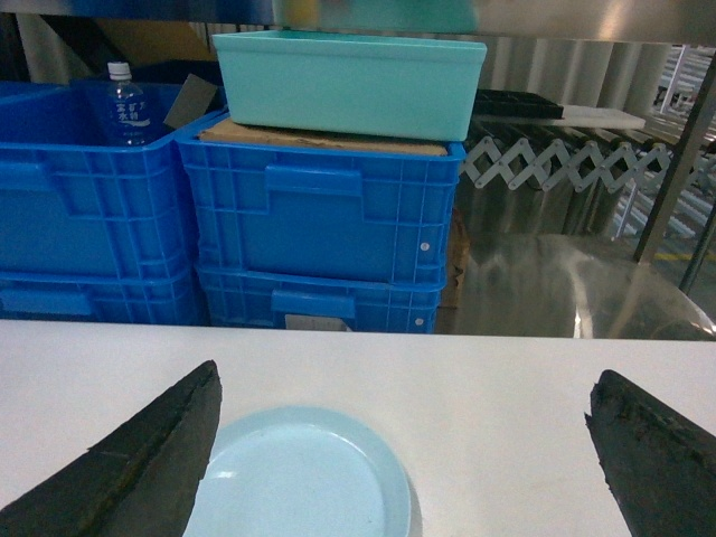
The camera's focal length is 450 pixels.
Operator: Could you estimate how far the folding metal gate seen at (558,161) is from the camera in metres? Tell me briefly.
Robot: Depth: 1.388 m.
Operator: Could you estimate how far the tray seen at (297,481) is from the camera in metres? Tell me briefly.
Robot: Depth: 0.364 m.
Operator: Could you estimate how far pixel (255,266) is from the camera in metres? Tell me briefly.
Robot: Depth: 0.556 m.
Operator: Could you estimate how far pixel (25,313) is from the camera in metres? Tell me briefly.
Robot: Depth: 0.556 m.
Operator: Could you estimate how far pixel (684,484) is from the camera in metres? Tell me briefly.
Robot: Depth: 0.076 m.
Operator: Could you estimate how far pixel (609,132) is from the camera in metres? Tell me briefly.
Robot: Depth: 1.455 m.
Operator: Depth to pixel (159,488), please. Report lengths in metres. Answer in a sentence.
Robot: It's about 0.077 m away.
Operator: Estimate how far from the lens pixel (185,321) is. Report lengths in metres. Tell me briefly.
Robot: Somewhere near 0.579 m.
